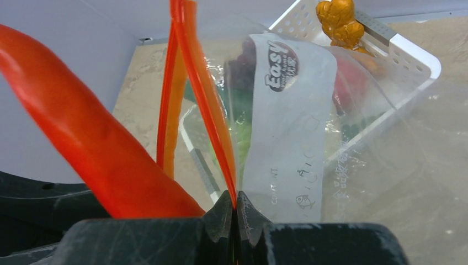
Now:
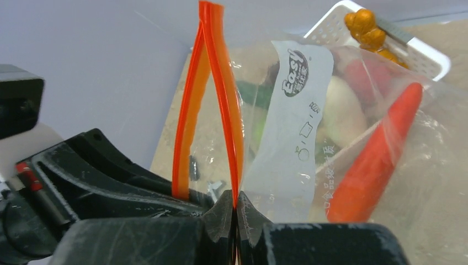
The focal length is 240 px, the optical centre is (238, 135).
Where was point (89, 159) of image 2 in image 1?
moved
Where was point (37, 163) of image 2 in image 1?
moved
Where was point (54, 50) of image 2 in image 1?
out of view
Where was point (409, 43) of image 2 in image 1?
[391, 40]
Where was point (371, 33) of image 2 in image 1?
[348, 26]
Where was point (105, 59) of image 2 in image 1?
hidden
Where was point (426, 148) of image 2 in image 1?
[406, 164]
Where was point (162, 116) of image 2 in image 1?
hidden
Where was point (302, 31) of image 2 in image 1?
[266, 25]
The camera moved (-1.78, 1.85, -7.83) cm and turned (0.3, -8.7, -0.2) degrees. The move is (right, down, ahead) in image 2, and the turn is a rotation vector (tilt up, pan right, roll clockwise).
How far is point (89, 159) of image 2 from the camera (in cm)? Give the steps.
In image 1: it moved, so can't triangulate
Depth by eye ≈ 17.9 cm
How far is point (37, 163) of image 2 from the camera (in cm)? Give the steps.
In image 1: it moved, so can't triangulate
Depth by eye ≈ 15.1 cm
